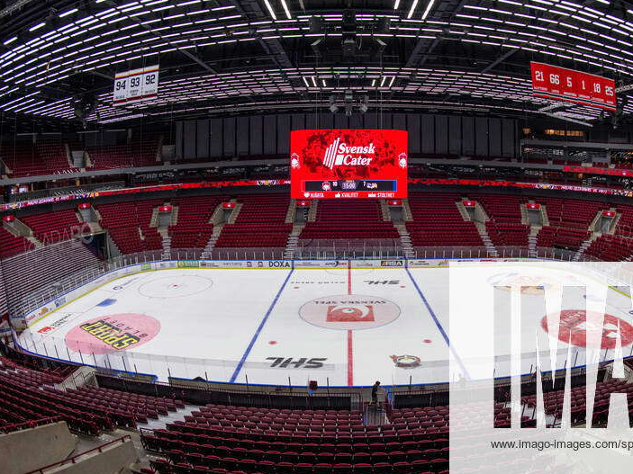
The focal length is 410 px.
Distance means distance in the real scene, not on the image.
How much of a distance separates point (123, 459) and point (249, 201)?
3515 centimetres

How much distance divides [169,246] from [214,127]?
15.3 meters

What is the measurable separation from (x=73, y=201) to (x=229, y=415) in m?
33.8

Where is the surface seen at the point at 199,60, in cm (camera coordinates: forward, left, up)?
(1968, 531, 817)

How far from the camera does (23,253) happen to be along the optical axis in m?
29.9

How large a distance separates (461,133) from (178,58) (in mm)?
30501

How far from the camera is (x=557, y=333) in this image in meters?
17.2

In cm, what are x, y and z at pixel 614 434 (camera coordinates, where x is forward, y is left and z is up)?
(752, -604, -401)

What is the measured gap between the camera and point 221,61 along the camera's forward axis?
21.5 meters

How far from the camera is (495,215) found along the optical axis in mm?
38614

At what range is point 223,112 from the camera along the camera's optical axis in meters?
39.1

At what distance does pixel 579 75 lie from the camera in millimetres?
13669

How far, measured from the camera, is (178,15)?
15.6 m

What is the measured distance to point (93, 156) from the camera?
42330 millimetres

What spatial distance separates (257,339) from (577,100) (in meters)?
16.0

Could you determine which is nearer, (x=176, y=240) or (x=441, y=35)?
(x=441, y=35)

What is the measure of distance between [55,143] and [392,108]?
3211 cm

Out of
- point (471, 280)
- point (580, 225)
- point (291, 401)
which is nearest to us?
point (291, 401)

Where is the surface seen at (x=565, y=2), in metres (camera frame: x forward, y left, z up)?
(12.51, -8.08, 7.62)

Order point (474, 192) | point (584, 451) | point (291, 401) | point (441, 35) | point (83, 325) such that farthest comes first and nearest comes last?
point (474, 192), point (83, 325), point (441, 35), point (291, 401), point (584, 451)

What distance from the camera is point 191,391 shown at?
1426 cm

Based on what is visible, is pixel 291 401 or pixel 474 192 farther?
pixel 474 192
